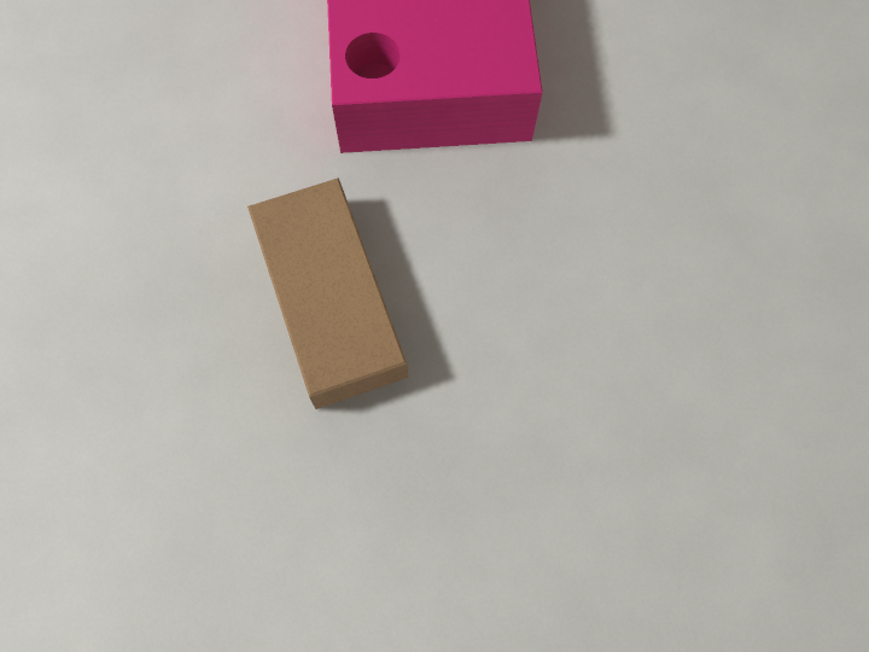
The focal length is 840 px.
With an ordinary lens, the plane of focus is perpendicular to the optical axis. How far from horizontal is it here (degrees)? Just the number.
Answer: 19
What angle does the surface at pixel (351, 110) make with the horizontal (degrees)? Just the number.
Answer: 89
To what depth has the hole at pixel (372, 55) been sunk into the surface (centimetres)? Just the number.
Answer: 1.7
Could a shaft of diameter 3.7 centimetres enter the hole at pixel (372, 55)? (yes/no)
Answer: no
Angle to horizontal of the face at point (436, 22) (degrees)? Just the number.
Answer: 0
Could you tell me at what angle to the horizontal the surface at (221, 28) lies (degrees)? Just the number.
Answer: 0
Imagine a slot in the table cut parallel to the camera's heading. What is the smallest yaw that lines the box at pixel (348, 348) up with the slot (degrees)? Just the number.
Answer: 22
